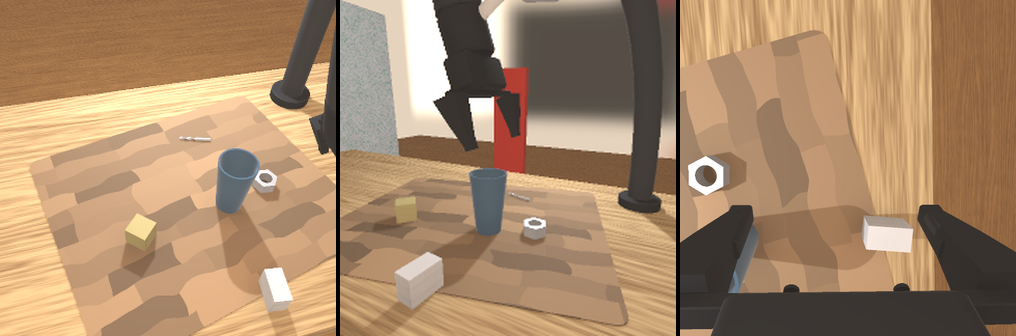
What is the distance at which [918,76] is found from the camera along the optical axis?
0.32 m

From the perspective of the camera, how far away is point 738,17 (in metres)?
0.30

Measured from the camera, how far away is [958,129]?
3.422ft

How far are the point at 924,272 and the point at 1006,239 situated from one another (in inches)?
36.49

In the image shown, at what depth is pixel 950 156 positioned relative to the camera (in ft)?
3.45

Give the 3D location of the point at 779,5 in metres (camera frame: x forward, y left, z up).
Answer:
(0.303, 0.078, 0.183)

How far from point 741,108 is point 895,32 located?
0.20 metres

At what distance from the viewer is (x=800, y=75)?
311 mm

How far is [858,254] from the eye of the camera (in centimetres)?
34.1

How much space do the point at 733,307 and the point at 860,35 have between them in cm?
31.0

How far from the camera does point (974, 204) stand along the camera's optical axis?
1081 millimetres

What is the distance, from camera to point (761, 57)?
305 millimetres

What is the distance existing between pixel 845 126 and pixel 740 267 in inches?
7.32

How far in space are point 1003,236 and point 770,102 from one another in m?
1.11

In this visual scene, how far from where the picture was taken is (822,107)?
317 millimetres

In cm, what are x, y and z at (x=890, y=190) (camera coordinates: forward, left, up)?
(33.7, -5.1, -2.7)

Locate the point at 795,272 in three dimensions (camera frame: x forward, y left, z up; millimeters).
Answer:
(337, 66, -130)

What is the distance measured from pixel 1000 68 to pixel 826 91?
0.96m
